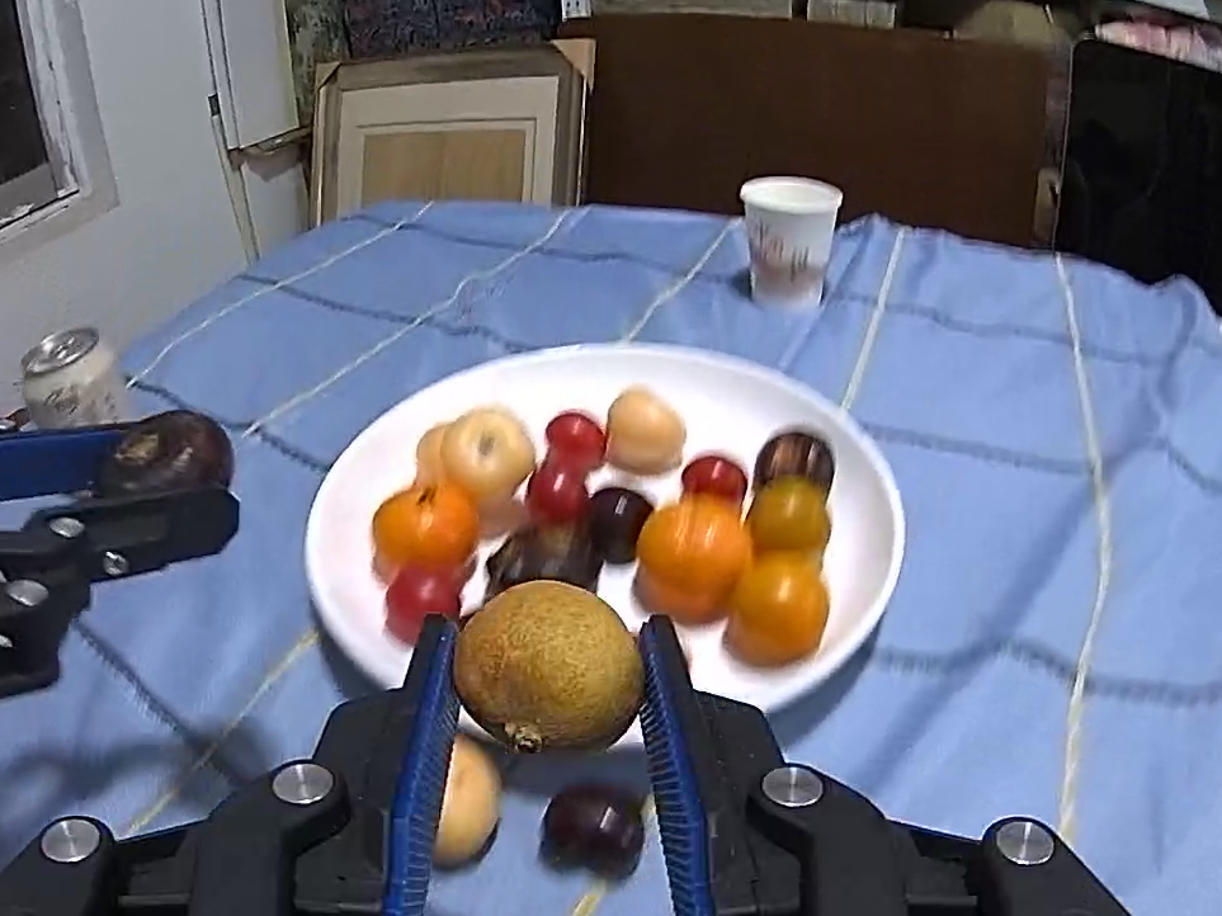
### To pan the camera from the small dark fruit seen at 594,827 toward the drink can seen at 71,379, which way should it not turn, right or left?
Right

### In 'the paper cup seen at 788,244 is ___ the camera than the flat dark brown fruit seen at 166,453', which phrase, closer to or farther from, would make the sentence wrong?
Closer to

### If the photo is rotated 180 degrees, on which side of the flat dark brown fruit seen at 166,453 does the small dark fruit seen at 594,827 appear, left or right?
Left

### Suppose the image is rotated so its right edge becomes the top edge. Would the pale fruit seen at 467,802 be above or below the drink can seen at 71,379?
Above

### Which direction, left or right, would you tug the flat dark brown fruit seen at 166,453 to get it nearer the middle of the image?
Right

